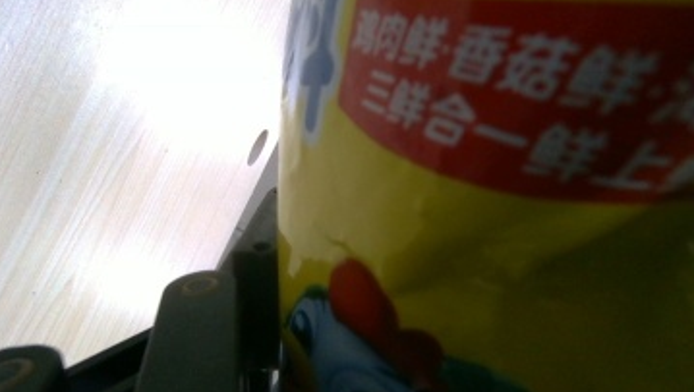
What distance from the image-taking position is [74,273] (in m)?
0.25

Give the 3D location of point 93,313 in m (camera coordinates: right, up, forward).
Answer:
(-0.172, -0.080, 0.294)

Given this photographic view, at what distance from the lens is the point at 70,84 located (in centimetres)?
18.3

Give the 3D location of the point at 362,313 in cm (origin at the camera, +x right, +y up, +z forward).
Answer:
(0.2, -1.8, 6.4)

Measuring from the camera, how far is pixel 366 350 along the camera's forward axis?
0.07 metres

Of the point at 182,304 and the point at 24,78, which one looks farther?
the point at 24,78

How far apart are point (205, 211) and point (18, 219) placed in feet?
0.59

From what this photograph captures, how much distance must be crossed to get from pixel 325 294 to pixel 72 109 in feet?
0.59

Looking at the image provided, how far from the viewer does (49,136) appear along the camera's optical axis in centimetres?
18.9

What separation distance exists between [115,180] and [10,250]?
2.24 inches

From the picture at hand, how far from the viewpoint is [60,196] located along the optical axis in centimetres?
21.2

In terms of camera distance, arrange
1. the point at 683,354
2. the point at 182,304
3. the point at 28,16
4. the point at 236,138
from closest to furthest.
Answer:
1. the point at 683,354
2. the point at 182,304
3. the point at 28,16
4. the point at 236,138

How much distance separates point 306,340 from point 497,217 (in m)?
0.04

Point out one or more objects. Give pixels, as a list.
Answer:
- bag (534,192)

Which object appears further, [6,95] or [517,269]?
[6,95]

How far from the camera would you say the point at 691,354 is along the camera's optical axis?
0.168 feet

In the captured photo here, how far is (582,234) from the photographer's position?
5.0cm

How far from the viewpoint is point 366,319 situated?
64mm
